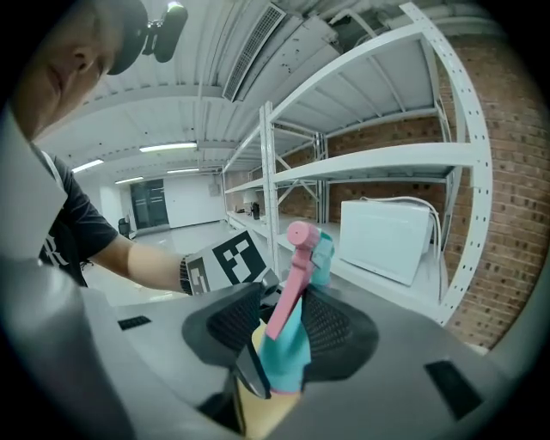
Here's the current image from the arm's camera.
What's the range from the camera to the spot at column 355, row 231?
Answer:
0.446 m
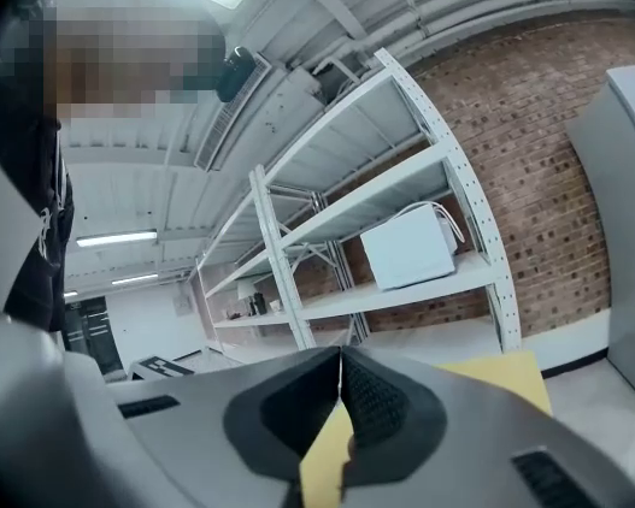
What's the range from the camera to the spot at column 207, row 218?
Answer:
3.422 m
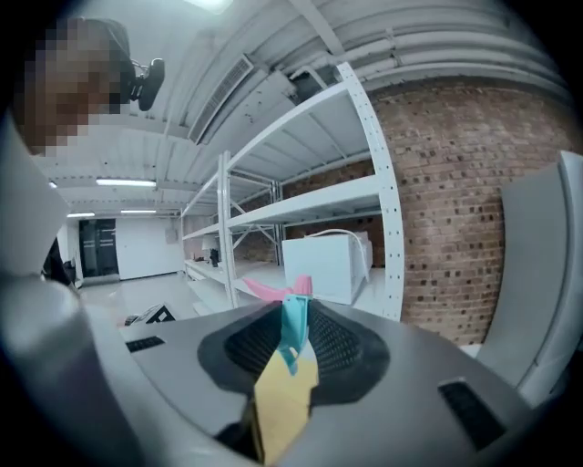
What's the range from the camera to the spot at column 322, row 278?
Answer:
0.508 m
